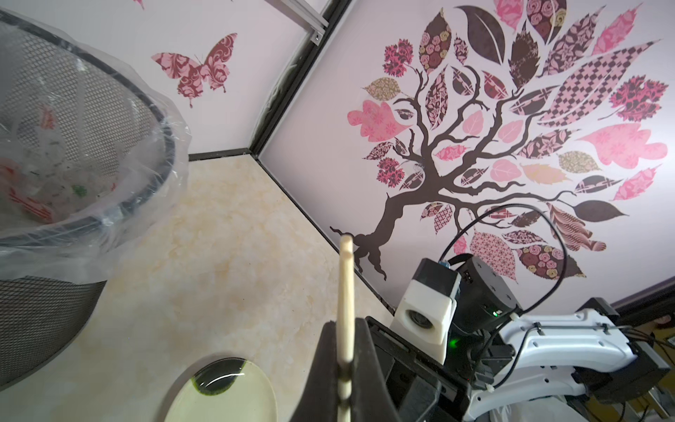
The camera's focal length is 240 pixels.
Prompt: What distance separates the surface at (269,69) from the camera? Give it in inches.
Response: 26.4 in

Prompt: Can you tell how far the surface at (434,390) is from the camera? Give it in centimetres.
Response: 17.8 cm

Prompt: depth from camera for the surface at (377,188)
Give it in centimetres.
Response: 76.4 cm

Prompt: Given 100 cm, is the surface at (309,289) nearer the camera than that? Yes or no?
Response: Yes

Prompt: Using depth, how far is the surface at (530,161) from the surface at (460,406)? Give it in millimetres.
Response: 623 mm

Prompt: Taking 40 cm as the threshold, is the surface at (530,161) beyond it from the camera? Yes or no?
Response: Yes

